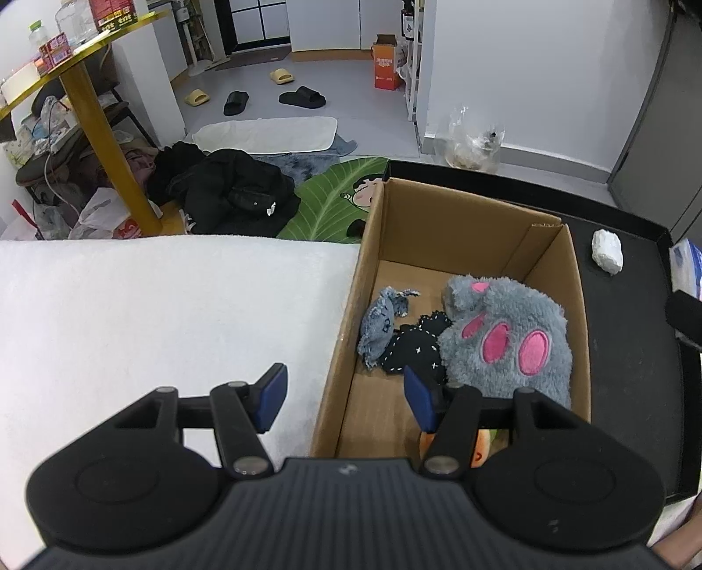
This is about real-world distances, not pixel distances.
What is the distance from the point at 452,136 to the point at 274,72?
1.22 metres

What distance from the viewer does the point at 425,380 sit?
11.1cm

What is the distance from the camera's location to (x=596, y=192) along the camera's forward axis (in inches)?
39.47

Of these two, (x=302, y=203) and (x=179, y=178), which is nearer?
(x=179, y=178)

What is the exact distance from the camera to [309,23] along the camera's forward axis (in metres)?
1.50

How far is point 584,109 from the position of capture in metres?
0.80

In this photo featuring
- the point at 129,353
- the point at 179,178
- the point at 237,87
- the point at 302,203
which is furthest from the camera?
the point at 237,87

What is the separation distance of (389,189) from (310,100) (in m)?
1.34

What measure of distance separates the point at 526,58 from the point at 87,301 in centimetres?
122.8

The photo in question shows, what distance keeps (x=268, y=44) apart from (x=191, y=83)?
0.73 meters

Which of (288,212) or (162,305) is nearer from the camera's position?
(162,305)

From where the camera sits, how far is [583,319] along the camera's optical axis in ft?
0.52

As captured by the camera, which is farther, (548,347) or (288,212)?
(288,212)

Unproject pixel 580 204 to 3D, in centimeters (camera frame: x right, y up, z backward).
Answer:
(27.2, 10.3, -29.8)

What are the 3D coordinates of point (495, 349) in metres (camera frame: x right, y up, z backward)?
(0.092, -0.035, -0.185)

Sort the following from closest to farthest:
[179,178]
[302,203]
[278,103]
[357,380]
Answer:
[357,380], [179,178], [302,203], [278,103]

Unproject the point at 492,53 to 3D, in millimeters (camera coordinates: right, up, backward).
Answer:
(455, 743, -735)

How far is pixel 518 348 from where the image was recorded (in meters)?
0.17

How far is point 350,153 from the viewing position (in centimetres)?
110.3

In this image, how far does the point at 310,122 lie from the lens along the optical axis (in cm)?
122.5

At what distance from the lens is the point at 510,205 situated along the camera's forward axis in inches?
8.13

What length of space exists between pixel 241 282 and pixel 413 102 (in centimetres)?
121.0

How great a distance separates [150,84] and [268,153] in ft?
2.00
